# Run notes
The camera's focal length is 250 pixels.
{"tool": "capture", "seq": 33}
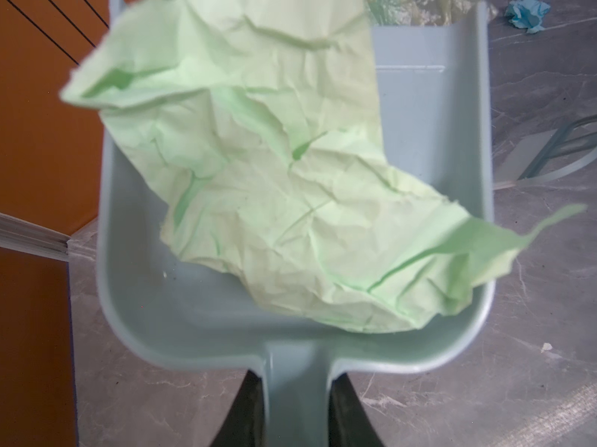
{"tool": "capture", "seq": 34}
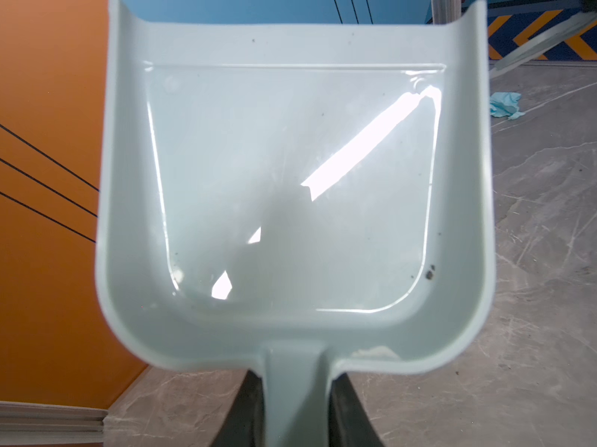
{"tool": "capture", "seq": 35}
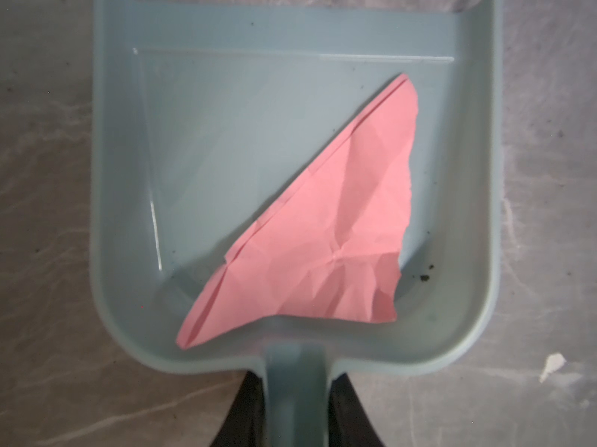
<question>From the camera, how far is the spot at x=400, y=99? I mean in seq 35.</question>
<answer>0.092 metres</answer>
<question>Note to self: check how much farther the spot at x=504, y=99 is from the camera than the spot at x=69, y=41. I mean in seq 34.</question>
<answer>0.159 metres</answer>
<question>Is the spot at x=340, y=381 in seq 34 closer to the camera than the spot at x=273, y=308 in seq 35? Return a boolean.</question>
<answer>true</answer>
